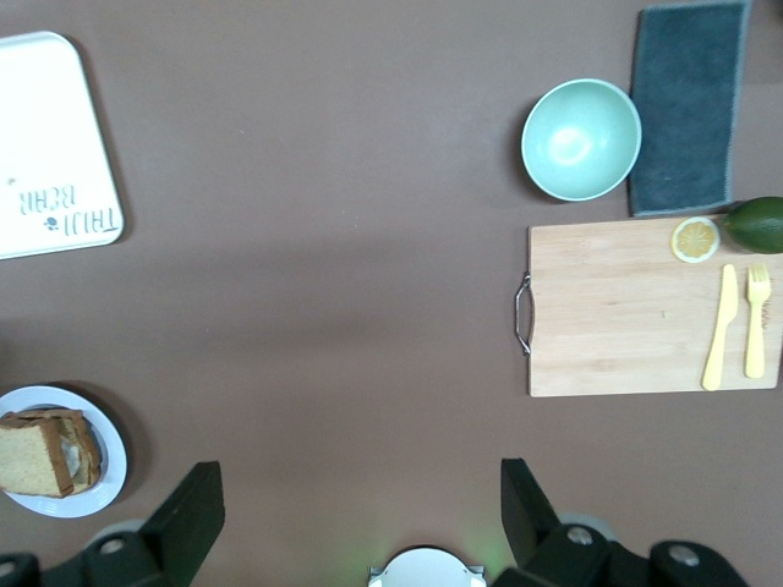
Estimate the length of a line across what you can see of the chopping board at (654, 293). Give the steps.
Physical span ≈ 23.4 cm
Edges: (652, 221), (658, 392)
Span in pixels = √((658 − 652)² + (392 − 221)²) = 171 px
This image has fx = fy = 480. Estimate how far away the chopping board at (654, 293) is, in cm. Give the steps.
Depth = focal length × physical span / span in pixels = 480 × 23.4 / 171 = 65.7 cm
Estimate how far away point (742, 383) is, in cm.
63.5
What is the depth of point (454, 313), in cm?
64.4
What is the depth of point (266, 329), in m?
0.666
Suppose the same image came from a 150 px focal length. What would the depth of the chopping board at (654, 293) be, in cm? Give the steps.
Depth = focal length × physical span / span in pixels = 150 × 23.4 / 171 = 20.5 cm
